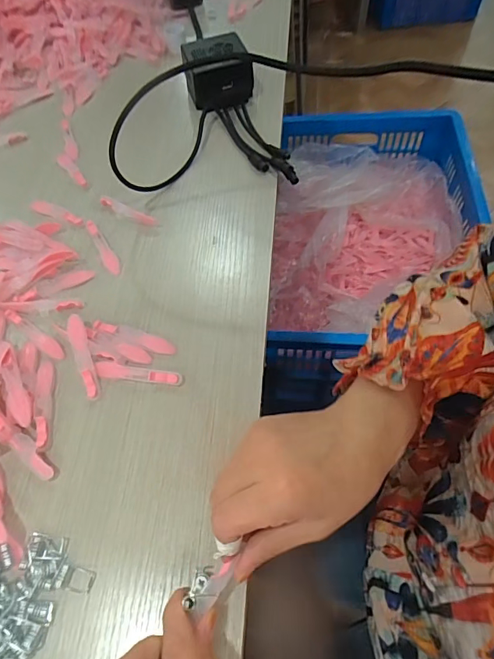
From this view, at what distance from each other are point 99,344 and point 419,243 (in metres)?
0.823

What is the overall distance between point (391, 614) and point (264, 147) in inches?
18.39

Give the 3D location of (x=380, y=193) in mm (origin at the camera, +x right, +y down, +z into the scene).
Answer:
(299, -304, 996)

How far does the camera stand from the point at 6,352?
0.343m

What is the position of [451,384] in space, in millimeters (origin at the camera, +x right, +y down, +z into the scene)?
(136, 38, 292)

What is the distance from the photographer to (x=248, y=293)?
39.0 cm

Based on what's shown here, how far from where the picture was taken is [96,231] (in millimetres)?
436

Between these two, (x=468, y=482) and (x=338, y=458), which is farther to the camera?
(x=468, y=482)

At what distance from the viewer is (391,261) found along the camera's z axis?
95.3cm

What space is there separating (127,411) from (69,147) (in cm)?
36.4

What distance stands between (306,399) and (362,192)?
0.486m

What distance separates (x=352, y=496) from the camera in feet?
0.797

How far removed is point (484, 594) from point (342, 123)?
3.634 ft

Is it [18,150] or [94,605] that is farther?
[18,150]

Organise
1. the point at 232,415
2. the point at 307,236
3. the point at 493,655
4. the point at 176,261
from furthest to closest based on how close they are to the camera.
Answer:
1. the point at 307,236
2. the point at 176,261
3. the point at 232,415
4. the point at 493,655

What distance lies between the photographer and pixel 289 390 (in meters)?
0.954

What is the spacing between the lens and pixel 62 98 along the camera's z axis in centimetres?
59.5

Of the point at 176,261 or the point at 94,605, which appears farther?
the point at 176,261

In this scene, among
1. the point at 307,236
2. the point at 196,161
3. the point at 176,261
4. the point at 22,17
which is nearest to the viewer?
the point at 176,261

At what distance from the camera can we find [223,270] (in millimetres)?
406

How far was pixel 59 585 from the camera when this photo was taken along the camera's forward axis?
0.864 feet

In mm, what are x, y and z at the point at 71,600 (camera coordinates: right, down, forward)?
(-113, 175, 262)

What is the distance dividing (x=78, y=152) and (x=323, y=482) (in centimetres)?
48.0
